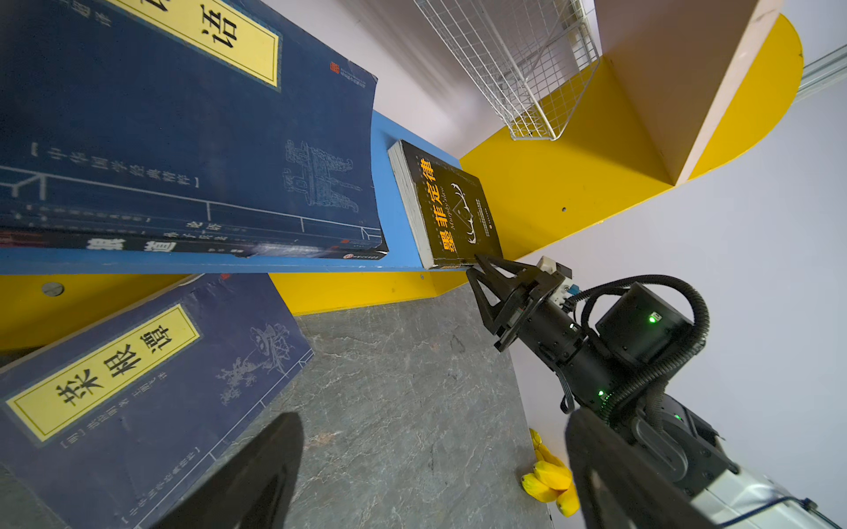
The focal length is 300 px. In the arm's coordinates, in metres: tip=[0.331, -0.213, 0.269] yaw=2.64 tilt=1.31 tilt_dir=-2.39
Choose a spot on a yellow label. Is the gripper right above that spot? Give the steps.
Yellow label: at (89, 377)
Spot straight below the gripper: (167, 489)
Error right in the picture ~ -0.074 m
Error up in the picture ~ 0.050 m
Picture right, in the arm's axes = (cos(yaw), sin(yaw)) = (cos(2.64), sin(2.64)) = (-0.877, 0.481)
Picture up, in the arm's axes = (-sin(yaw), cos(yaw)) = (-0.481, -0.877)
Move = error right * picture right + error up * picture up = -0.074 * (-0.877, 0.481) + 0.050 * (-0.481, -0.877) = (0.041, -0.079) m
New position = tip + move = (0.331, -0.213) + (0.041, -0.079) = (0.372, -0.292) m
Length of the move = sqrt(0.041**2 + (-0.079)**2) = 0.089 m
Lined up (within 0.02 m)? 0.089 >= 0.02, so no
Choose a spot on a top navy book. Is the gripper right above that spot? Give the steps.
Top navy book: at (186, 118)
Spot straight below the gripper: (167, 489)
Error right in the picture ~ -0.102 m (measured parallel to the ground, though from here the point appears right of the landing spot)
Error up in the picture ~ 0.121 m
Picture right, in the arm's axes = (cos(yaw), sin(yaw)) = (cos(2.64), sin(2.64)) = (-0.877, 0.481)
Picture up, in the arm's axes = (-sin(yaw), cos(yaw)) = (-0.481, -0.877)
Move = error right * picture right + error up * picture up = -0.102 * (-0.877, 0.481) + 0.121 * (-0.481, -0.877) = (0.031, -0.155) m
New position = tip + move = (0.331, -0.213) + (0.031, -0.155) = (0.362, -0.368) m
Length of the move = sqrt(0.031**2 + (-0.155)**2) = 0.158 m
Lined up (within 0.02 m)? 0.158 >= 0.02, so no
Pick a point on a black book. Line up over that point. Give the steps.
Black book: at (445, 203)
Spot straight below the gripper: (167, 489)
Error right in the picture ~ 0.128 m
Error up in the picture ~ 0.279 m
Picture right, in the arm's axes = (cos(yaw), sin(yaw)) = (cos(2.64), sin(2.64)) = (-0.877, 0.481)
Picture up, in the arm's axes = (-sin(yaw), cos(yaw)) = (-0.481, -0.877)
Move = error right * picture right + error up * picture up = 0.128 * (-0.877, 0.481) + 0.279 * (-0.481, -0.877) = (-0.246, -0.183) m
New position = tip + move = (0.331, -0.213) + (-0.246, -0.183) = (0.085, -0.396) m
Length of the move = sqrt((-0.246)**2 + (-0.183)**2) = 0.307 m
Already lined up (within 0.02 m)? 0.307 >= 0.02, so no
